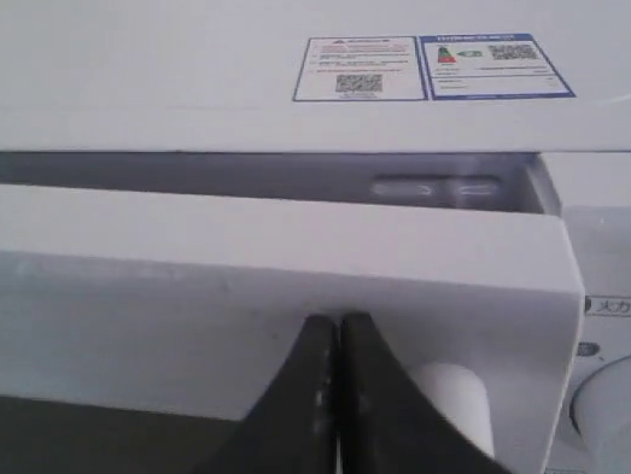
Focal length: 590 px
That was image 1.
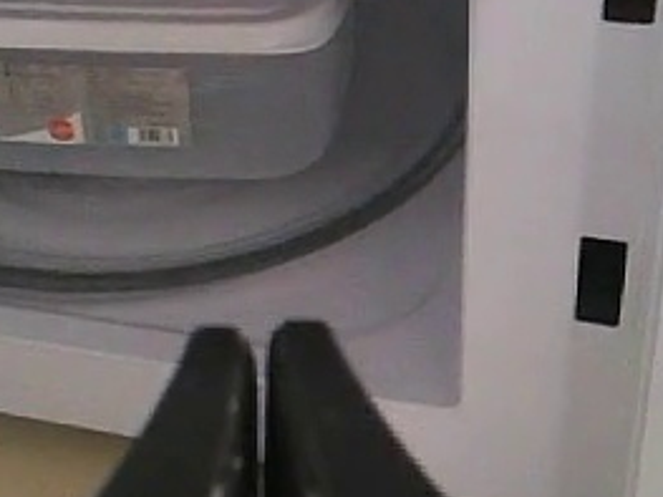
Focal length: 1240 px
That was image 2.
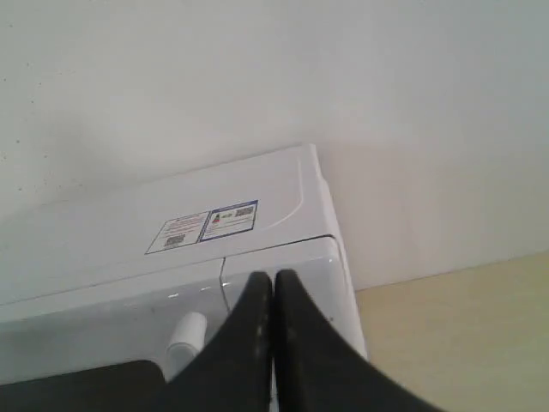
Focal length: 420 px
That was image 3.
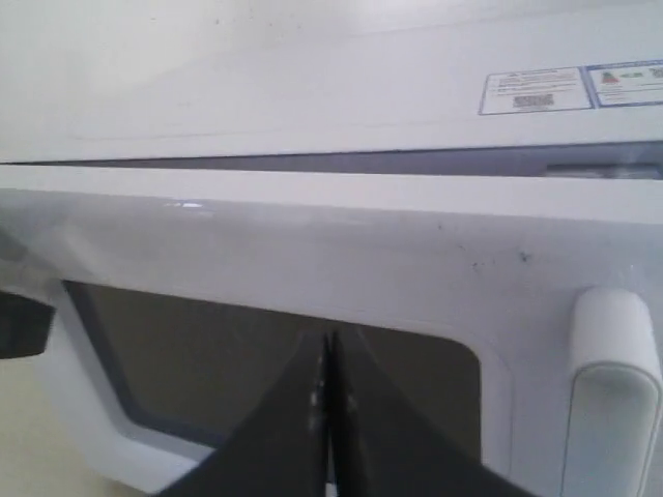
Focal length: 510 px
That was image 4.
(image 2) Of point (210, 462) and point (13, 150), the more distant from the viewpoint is point (13, 150).
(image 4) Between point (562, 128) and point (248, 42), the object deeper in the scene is point (248, 42).
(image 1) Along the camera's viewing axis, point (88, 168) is 0.172 metres out.
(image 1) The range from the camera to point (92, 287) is 0.127 metres.
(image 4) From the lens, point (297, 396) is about 0.085 metres away.
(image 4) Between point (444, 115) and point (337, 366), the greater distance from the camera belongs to point (444, 115).
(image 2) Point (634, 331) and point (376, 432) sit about 0.210 metres from each other.
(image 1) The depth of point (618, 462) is 0.168 metres.
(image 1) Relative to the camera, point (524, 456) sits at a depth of 0.138 metres.
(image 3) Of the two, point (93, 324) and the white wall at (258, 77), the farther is the white wall at (258, 77).
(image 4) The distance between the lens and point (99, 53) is 0.587 metres.
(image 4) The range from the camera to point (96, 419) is 0.345 metres.
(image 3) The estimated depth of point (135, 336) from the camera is 0.296 metres.
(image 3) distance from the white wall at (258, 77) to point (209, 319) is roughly 0.344 metres
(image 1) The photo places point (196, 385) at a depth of 0.139 metres.
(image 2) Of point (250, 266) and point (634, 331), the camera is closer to point (634, 331).
